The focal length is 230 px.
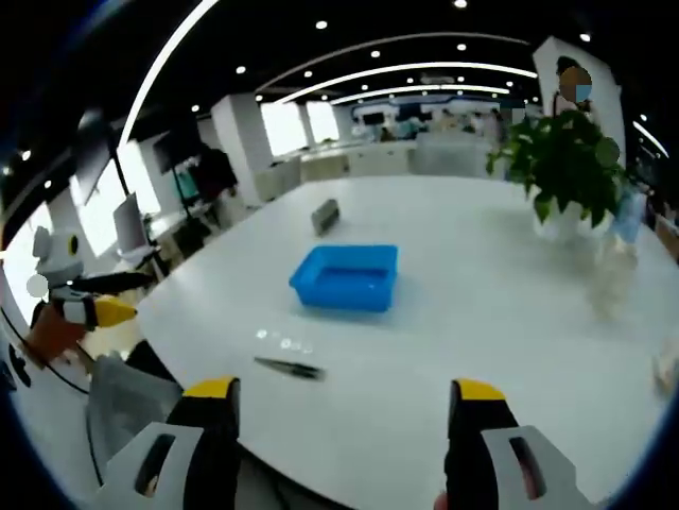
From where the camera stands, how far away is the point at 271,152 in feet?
13.275

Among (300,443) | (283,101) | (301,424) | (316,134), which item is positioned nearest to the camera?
(300,443)

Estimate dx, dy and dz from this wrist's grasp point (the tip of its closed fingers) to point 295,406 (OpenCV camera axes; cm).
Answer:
(-6.3, 10.7, 11.5)

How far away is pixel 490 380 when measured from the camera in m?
0.208

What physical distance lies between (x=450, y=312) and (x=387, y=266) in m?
0.151

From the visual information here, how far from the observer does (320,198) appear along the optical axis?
94.2cm

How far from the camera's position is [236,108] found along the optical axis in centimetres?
298.8

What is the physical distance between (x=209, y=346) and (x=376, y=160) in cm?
277.5

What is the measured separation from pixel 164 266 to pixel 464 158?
1992mm

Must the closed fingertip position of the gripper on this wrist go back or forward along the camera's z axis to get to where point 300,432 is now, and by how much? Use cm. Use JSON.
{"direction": "forward", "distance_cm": 8.4}

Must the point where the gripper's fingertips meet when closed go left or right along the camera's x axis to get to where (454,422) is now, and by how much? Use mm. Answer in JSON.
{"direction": "right", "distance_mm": 44}

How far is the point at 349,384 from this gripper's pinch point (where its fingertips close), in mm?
153

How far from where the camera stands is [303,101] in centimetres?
482.2

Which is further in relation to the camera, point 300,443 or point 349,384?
point 349,384

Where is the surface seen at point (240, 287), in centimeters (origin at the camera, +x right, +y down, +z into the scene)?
(-24.0, 3.8, 48.8)

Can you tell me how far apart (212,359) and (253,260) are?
12.71 inches

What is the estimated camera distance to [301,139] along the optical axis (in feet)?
17.333

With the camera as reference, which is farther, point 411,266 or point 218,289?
point 218,289

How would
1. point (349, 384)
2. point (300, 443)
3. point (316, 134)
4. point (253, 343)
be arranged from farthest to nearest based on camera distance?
point (316, 134) → point (253, 343) → point (349, 384) → point (300, 443)

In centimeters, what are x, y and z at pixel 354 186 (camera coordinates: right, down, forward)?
(5.6, -39.7, 100.2)

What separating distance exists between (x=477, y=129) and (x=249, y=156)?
193.53 inches

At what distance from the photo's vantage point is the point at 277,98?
4.157 metres

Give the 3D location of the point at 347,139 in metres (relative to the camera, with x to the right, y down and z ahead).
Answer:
(0.123, -3.559, 5.348)

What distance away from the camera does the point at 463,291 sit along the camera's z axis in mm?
341

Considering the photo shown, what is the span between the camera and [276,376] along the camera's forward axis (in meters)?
0.281

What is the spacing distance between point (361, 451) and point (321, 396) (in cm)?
8.7

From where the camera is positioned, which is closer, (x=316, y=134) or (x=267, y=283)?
(x=267, y=283)
